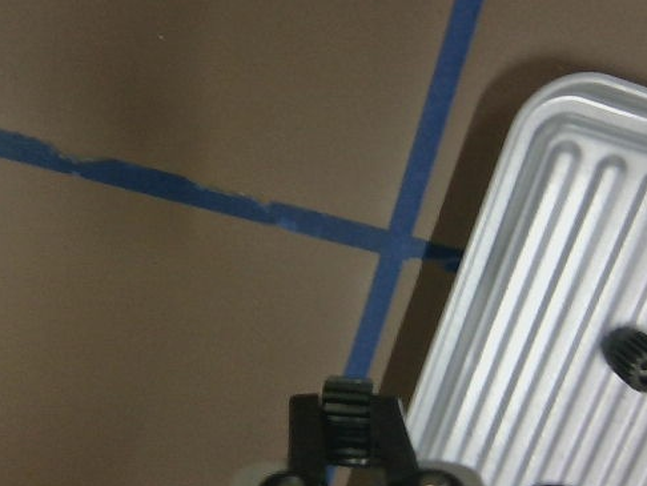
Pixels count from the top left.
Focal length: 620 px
- the point at (301, 83)-to-point at (3, 473) depth gap (centimetres): 3.7
- the point at (517, 33) observed depth (centimetres): 22.3
- the point at (211, 60) distance to camera (centimetres): 21.5
- camera-to-point at (643, 165) distance (centimetres): 24.4
- camera depth of the point at (96, 266) (centimetres): 23.4
- the point at (230, 16) depth from viewpoint (centimetres): 21.1
